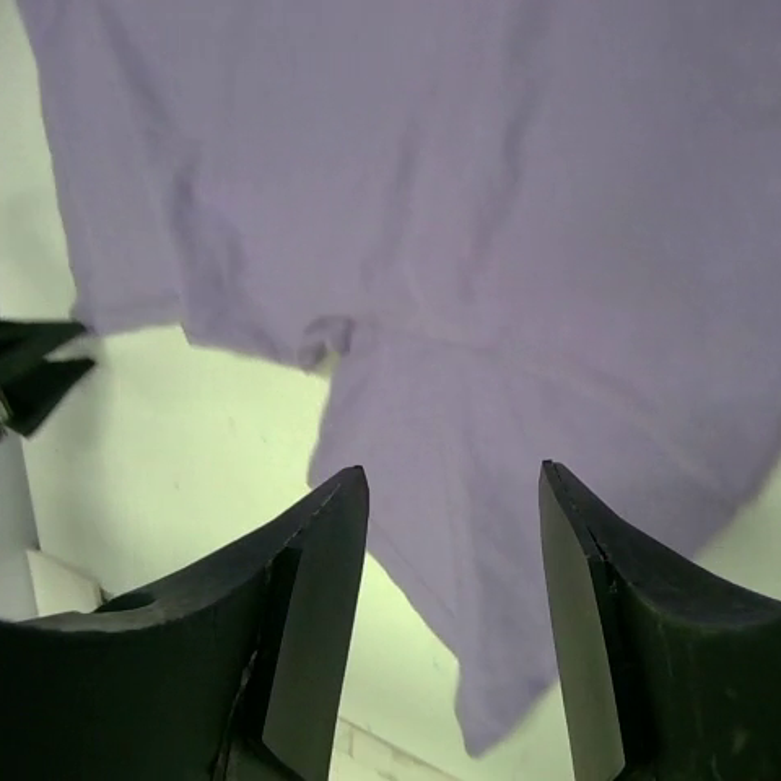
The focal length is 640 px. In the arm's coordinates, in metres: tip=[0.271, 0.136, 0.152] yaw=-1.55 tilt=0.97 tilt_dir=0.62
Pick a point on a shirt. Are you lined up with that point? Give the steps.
Shirt: at (521, 244)
Going straight down, the gripper lands at: (665, 410)
Offset right in the image ≈ -0.064 m
Offset up in the image ≈ 0.066 m
Image right, in the arm's axes = (cos(yaw), sin(yaw)) = (cos(-1.55), sin(-1.55)) = (0.021, -1.000)
Image up, in the arm's axes = (-sin(yaw), cos(yaw)) = (1.000, 0.021)
Move = offset right × image right + offset up × image up = -0.064 × (0.021, -1.000) + 0.066 × (1.000, 0.021) = (0.065, 0.065) m
New position = tip + move = (0.271, 0.136) + (0.065, 0.065) = (0.336, 0.201) m
Length of the move = √(0.065² + 0.065²) = 0.092 m
Lined up (within 0.02 m)? 0.092 ≥ 0.02, so no
